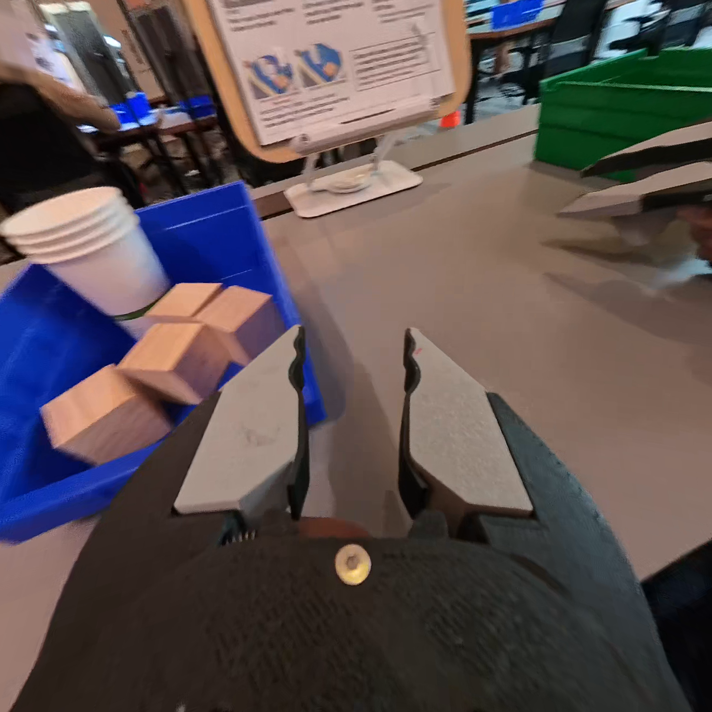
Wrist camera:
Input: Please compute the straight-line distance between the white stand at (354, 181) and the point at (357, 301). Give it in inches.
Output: 12.9 inches
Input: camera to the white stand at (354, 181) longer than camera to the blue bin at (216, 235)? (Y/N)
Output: Y
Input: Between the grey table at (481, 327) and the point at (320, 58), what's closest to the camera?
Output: the grey table at (481, 327)
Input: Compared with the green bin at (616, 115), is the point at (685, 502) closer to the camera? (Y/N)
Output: Y
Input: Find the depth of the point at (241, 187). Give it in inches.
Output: 13.4 inches
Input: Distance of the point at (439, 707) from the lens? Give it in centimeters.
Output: 3.7 centimeters
